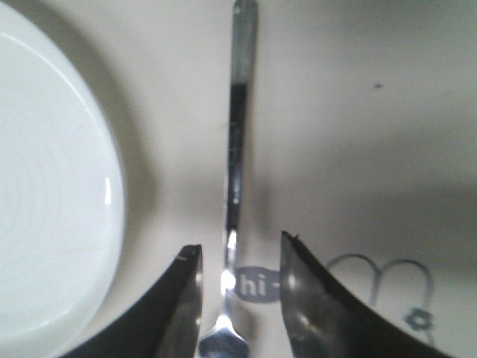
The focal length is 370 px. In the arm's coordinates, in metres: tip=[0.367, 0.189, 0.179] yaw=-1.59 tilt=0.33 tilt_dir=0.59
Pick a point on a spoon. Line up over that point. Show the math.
Spoon: pixel (220, 342)
Where the gripper would land: (265, 229)
Error right in the picture ≈ -0.020 m
Error up in the picture ≈ -0.049 m
Picture right, in the arm's axes = (cos(yaw), sin(yaw)) = (cos(-1.59), sin(-1.59)) = (-0.019, -1.000)
Picture up, in the arm's axes = (-sin(yaw), cos(yaw)) = (1.000, -0.019)
Move = error right × picture right + error up × picture up = -0.020 × (-0.019, -1.000) + (-0.049) × (1.000, -0.019) = (-0.049, 0.021) m
Goal = tip + move = (0.367, 0.189) + (-0.049, 0.021) = (0.318, 0.210) m
Length of the move = √((-0.049)² + 0.021²) = 0.053 m
Lined up before the move (within 0.02 m)? 0.053 ≥ 0.02, so no
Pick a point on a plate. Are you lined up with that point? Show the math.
Plate: pixel (62, 193)
Where the gripper would land: (265, 229)
Error right in the picture ≈ -0.095 m
Error up in the picture ≈ 0.017 m
Picture right, in the arm's axes = (cos(yaw), sin(yaw)) = (cos(-1.59), sin(-1.59)) = (-0.019, -1.000)
Picture up, in the arm's axes = (-sin(yaw), cos(yaw)) = (1.000, -0.019)
Move = error right × picture right + error up × picture up = -0.095 × (-0.019, -1.000) + 0.017 × (1.000, -0.019) = (0.019, 0.095) m
Goal = tip + move = (0.367, 0.189) + (0.019, 0.095) = (0.386, 0.284) m
Length of the move = √(0.019² + 0.095²) = 0.097 m
Lined up (within 0.02 m)? 0.097 ≥ 0.02, so no
